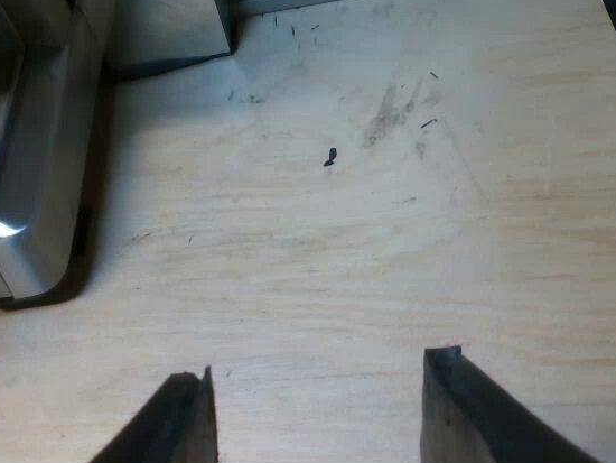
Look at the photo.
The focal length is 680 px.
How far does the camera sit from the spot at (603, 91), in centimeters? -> Approximately 35.8 cm
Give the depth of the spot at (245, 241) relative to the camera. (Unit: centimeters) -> Approximately 34.5 cm
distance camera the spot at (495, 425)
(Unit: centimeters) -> Approximately 9.2 cm
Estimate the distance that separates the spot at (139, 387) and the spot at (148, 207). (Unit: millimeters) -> Approximately 104 mm
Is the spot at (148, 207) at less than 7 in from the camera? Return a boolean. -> False
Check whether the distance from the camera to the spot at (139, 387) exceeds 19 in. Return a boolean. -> False
